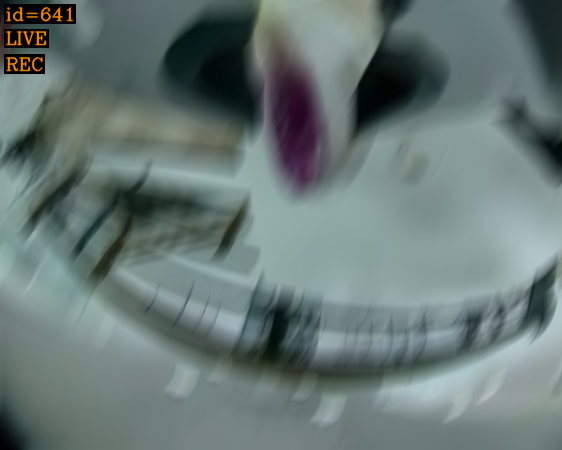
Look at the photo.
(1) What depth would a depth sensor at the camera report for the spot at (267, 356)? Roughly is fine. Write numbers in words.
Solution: four hundred ninety-five millimetres
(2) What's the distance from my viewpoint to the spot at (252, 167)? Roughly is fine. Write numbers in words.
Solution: two hundred seventeen millimetres
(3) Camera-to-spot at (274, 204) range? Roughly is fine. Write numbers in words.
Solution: two hundred fifty-six millimetres
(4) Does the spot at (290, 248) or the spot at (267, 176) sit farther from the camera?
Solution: the spot at (290, 248)
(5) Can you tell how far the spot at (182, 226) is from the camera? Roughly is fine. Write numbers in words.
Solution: two thousand six hundred ninety-four millimetres
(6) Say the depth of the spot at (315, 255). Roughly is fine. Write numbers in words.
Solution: three hundred twenty-seven millimetres
